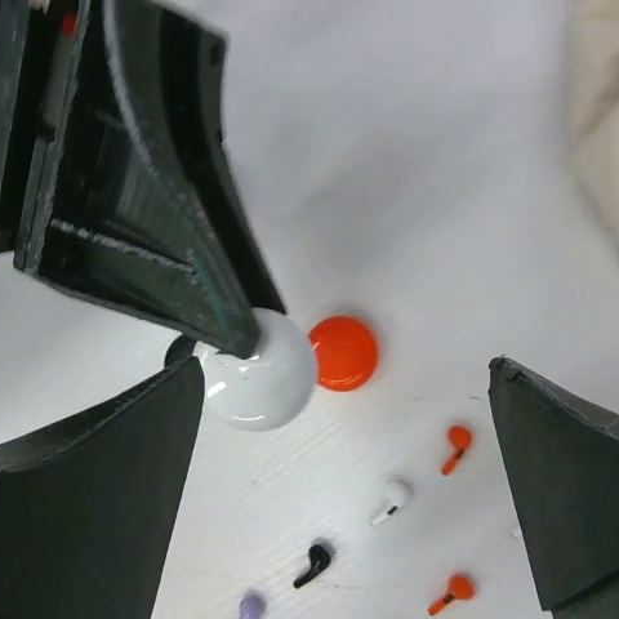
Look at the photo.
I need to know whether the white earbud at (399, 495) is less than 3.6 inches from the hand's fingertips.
no
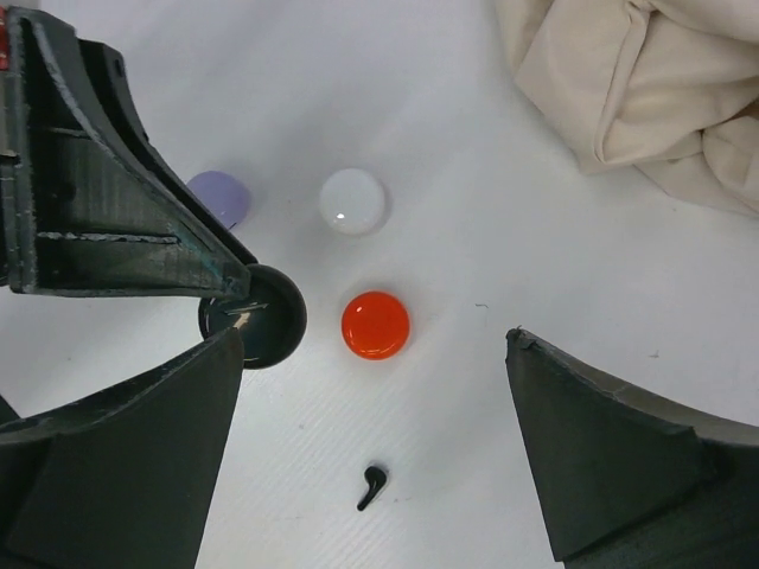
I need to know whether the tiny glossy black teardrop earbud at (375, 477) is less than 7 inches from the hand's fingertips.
no
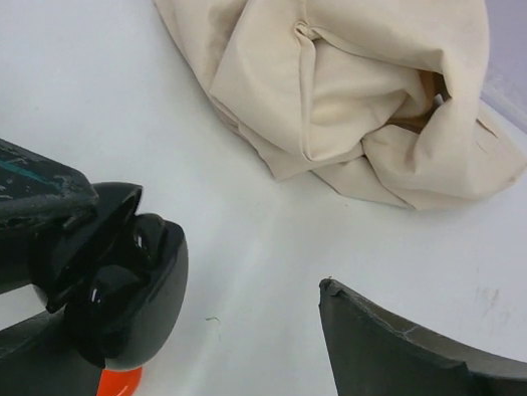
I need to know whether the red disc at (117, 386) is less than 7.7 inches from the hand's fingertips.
yes
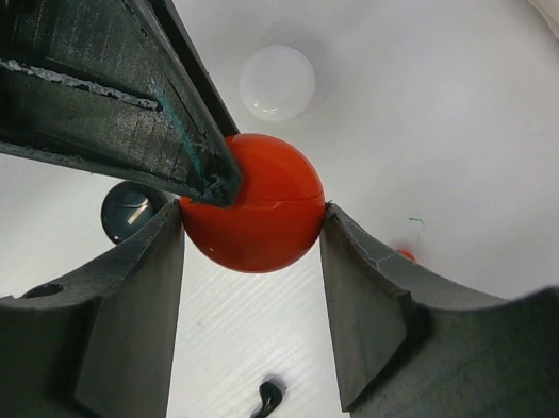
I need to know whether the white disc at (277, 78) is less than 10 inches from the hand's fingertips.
yes
